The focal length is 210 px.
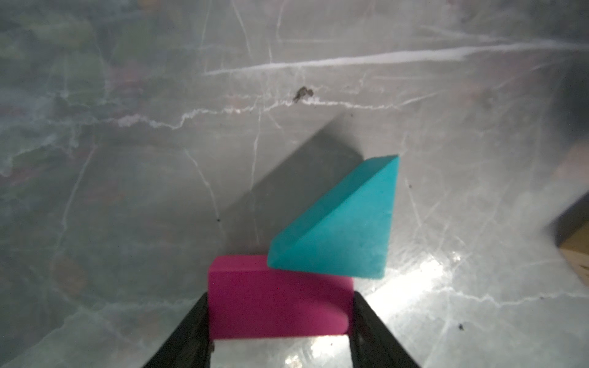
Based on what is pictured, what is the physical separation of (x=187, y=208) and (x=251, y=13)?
0.091 meters

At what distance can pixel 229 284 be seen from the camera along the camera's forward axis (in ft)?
0.274

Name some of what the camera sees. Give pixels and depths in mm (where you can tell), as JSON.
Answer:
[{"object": "teal triangle", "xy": [344, 233]}, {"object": "magenta block", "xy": [274, 286], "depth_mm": 84}]

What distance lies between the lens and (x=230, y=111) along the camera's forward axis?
9.7 centimetres

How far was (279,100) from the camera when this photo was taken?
0.097 metres

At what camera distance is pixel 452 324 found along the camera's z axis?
9.8 cm

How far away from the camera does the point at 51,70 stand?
9.9 cm

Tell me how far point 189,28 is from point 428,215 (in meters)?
0.139

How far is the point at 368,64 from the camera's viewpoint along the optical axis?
0.312 ft

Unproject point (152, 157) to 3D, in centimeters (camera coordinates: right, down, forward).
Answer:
(-6.5, -1.2, 9.9)

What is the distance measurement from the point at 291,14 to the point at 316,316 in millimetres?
125

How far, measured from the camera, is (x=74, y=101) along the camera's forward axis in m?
0.099

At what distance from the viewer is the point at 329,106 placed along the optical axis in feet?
0.315

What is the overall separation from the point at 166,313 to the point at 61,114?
0.342 feet

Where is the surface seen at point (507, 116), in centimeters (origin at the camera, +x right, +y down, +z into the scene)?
(10.0, -2.9, 9.3)
